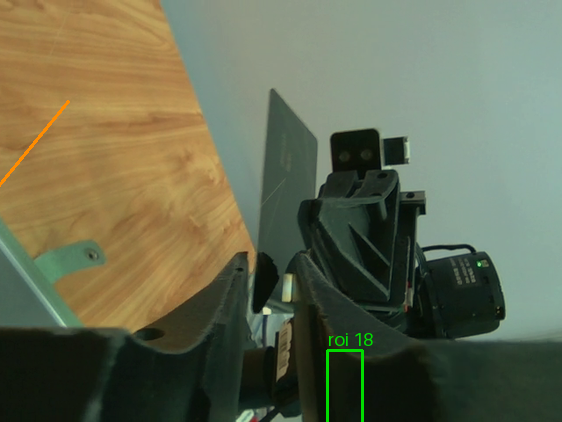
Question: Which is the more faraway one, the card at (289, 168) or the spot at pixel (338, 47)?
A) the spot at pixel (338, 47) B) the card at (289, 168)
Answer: A) the spot at pixel (338, 47)

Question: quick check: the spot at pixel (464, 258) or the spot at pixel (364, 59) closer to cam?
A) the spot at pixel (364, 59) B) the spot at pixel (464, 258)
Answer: B) the spot at pixel (464, 258)

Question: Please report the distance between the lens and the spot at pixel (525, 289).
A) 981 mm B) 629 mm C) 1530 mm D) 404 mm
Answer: B) 629 mm

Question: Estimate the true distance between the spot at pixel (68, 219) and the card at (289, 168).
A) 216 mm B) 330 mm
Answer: A) 216 mm

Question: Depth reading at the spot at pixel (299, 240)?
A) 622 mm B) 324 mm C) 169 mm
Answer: C) 169 mm

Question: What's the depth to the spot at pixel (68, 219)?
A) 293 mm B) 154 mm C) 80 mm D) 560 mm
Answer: A) 293 mm

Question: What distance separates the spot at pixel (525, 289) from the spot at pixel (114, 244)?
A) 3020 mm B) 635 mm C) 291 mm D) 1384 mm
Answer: B) 635 mm

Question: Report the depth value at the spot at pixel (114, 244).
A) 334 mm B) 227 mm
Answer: A) 334 mm

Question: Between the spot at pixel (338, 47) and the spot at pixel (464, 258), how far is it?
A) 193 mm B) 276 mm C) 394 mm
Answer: C) 394 mm

